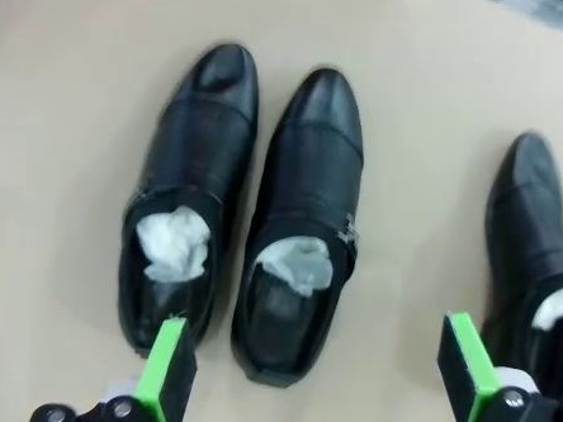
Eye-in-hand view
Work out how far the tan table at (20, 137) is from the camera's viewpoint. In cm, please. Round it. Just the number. 39
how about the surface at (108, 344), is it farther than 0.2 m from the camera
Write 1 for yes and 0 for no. 1
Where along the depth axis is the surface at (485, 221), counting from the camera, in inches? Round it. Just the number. 17
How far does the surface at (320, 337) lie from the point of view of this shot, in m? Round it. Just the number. 0.33
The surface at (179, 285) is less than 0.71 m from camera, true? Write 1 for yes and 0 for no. 1
